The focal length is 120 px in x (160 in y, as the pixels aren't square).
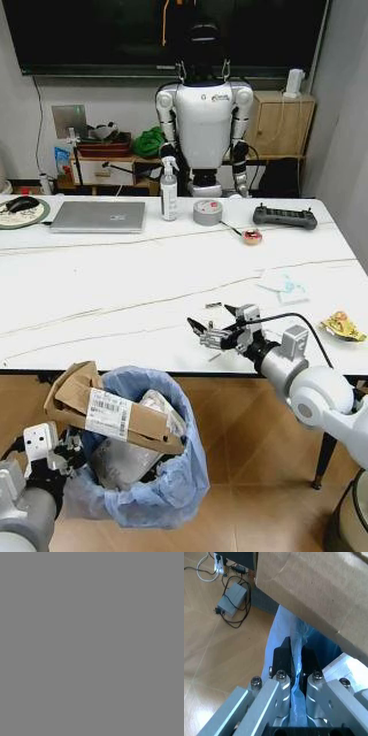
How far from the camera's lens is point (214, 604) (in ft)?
3.450

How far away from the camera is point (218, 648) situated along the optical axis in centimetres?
91.3

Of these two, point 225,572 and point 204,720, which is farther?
point 225,572

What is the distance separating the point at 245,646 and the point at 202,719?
432 millimetres

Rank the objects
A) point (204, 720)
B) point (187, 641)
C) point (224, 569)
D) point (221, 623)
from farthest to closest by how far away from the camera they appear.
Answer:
point (224, 569)
point (221, 623)
point (187, 641)
point (204, 720)

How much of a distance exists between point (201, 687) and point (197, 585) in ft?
2.208

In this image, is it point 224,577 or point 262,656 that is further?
point 224,577

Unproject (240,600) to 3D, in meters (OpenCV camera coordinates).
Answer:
(-0.302, -0.285, 1.091)

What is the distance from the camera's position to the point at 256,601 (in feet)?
3.590

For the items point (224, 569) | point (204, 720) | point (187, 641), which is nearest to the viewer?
point (204, 720)

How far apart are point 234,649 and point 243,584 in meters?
0.538

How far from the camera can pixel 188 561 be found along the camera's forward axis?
1158 millimetres

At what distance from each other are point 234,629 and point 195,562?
65.1cm

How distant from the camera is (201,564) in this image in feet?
3.888

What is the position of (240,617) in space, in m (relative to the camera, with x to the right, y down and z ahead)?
(-0.293, -0.166, 1.060)

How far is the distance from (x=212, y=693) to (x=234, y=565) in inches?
37.66

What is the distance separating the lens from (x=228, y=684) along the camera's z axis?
0.830 m

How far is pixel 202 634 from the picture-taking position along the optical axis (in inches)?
36.44

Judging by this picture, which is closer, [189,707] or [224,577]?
[189,707]

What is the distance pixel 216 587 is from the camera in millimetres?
1120

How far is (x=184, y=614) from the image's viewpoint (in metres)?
0.956

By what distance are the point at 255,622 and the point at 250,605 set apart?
137mm

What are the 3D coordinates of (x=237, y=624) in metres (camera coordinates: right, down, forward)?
(-0.315, -0.121, 1.027)
